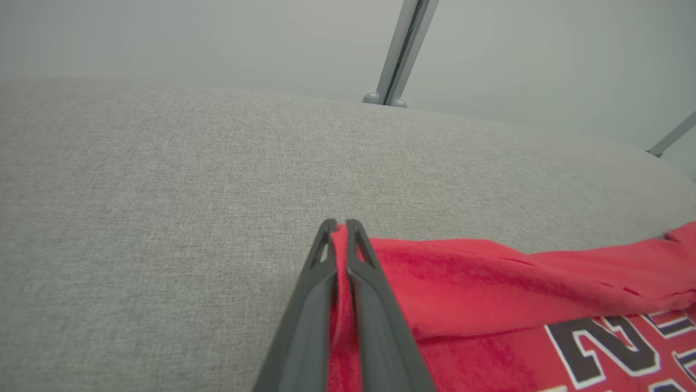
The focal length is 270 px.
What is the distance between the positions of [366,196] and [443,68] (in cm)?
54.8

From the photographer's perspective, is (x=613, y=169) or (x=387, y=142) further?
(x=613, y=169)

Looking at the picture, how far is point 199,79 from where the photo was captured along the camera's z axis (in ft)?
1.826

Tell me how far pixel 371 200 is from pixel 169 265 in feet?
0.436

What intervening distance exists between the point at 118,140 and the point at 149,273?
0.126 meters

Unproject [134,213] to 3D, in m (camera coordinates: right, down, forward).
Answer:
(-0.128, 0.004, 0.156)

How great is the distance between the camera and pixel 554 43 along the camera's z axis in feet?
1.932

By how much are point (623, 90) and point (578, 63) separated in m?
0.211

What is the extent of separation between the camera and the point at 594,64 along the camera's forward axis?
63.6 cm

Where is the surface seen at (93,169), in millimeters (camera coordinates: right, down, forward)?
(-172, -25, 172)

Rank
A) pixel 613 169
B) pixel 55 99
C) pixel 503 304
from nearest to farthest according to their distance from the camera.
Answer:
pixel 503 304 → pixel 55 99 → pixel 613 169

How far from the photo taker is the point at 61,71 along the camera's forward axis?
0.498m

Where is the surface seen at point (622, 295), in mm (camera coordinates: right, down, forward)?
(176, 57, 162)

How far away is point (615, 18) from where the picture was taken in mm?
554

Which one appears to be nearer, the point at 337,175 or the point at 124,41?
the point at 337,175

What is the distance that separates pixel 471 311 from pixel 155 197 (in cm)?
20.1

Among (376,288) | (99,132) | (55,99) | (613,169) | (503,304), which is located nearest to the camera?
(376,288)

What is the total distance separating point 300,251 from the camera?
160 millimetres

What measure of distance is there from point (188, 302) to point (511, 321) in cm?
17.1

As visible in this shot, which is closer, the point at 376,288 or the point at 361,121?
the point at 376,288

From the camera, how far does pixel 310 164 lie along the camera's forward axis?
216mm

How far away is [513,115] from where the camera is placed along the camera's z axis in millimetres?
726

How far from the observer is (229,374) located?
114 mm
